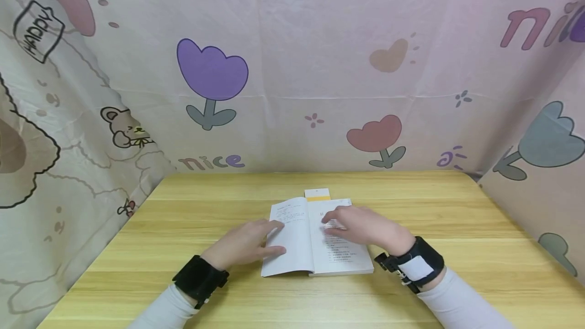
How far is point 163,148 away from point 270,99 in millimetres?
372

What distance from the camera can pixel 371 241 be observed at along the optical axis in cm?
36.0

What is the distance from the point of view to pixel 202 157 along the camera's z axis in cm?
65.1

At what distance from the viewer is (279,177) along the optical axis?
2.265ft

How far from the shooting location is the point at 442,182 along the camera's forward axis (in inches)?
25.84

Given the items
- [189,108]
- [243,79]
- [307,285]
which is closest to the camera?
[307,285]

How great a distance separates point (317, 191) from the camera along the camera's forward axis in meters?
0.615

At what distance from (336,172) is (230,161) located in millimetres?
345

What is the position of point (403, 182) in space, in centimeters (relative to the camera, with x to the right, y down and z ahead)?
(32.3, 6.6, 65.0)

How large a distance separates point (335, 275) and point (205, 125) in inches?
19.52

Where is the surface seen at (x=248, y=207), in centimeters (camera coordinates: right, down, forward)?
(-14.1, 13.7, 59.6)

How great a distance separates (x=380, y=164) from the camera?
0.693m

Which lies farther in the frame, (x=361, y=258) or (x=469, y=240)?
(x=469, y=240)

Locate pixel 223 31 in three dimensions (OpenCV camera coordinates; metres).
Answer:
(-0.141, -0.276, 0.399)

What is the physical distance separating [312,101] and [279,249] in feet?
1.234

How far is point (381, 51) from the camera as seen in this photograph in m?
0.428

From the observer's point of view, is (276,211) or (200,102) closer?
(200,102)

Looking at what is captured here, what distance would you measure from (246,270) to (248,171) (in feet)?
1.131

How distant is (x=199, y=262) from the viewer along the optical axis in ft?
1.134

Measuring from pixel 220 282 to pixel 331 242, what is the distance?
239 mm

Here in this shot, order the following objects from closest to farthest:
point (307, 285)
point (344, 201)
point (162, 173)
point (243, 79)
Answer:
point (307, 285), point (243, 79), point (344, 201), point (162, 173)

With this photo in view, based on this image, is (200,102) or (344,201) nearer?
(200,102)

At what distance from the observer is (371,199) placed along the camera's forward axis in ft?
1.946
